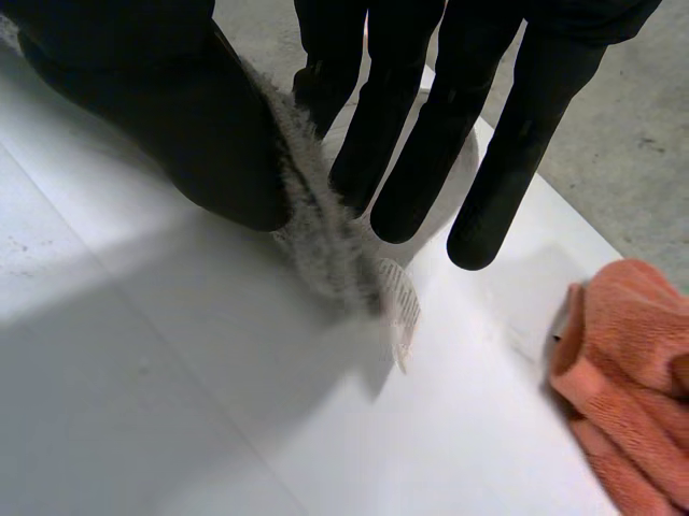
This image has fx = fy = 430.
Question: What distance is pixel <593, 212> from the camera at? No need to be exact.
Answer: 56 cm

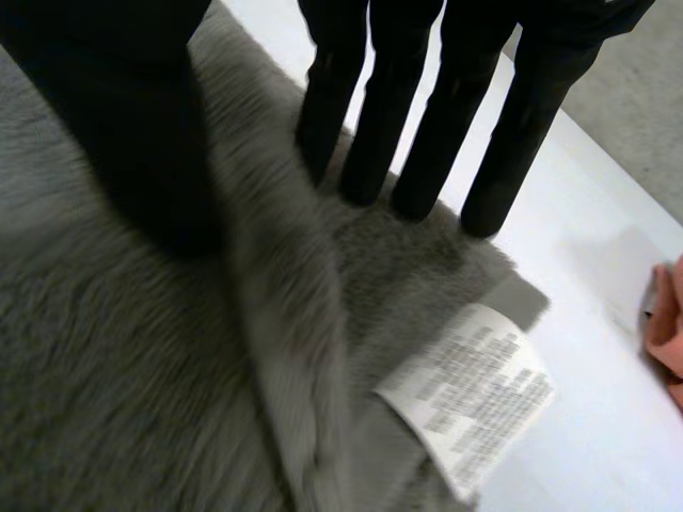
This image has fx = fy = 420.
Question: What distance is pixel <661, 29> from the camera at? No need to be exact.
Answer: 51 cm

